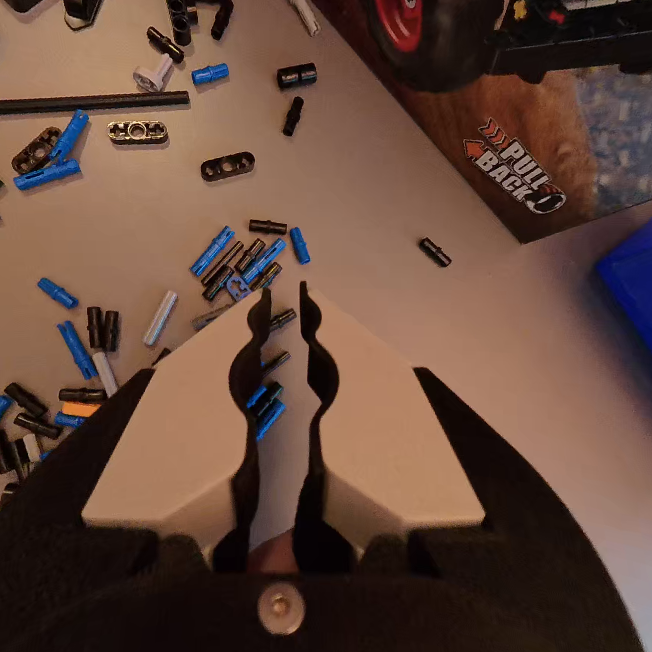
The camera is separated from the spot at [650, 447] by 8.6 in.
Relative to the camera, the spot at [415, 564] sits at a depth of 2.5 in.
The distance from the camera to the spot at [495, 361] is 7.8 in.
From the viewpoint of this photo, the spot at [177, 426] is 3.0 in away.
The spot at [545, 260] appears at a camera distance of 8.2 in.
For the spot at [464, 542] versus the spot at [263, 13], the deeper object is the spot at [263, 13].
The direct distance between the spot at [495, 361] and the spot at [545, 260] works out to 2.2 in.
